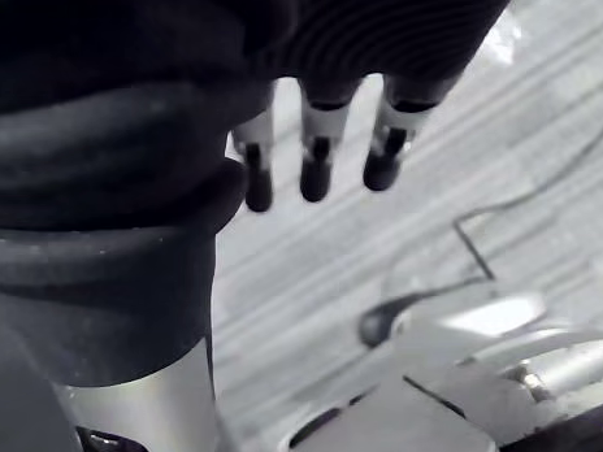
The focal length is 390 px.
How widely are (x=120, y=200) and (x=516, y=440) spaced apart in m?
0.178

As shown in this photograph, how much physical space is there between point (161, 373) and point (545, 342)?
222 mm

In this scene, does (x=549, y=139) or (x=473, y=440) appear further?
(x=549, y=139)

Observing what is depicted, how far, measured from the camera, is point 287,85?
0.655 m

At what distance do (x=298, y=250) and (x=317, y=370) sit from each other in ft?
0.606

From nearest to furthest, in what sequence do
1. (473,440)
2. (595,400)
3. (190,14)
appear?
1. (190,14)
2. (473,440)
3. (595,400)

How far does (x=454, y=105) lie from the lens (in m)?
0.589

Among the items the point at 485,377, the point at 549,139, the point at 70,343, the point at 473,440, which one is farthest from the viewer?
the point at 549,139

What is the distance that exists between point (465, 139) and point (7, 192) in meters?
0.606

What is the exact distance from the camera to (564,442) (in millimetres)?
143

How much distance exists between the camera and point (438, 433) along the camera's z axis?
14.0cm

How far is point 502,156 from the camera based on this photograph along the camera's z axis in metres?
0.563

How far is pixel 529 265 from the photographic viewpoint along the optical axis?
533 mm

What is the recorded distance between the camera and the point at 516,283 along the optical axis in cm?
53.4

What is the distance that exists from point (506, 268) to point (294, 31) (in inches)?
21.97

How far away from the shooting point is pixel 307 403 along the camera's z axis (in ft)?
1.866

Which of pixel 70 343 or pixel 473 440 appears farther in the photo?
pixel 473 440

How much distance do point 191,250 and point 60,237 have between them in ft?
0.066

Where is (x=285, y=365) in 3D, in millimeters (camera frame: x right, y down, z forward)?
(-24, 213, 585)

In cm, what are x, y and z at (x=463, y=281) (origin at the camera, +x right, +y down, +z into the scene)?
(22.5, 7.7, 54.9)

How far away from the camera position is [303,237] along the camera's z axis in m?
0.611

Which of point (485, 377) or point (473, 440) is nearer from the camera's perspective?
point (473, 440)

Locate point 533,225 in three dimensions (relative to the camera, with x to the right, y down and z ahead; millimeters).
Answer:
(313, -1, 540)
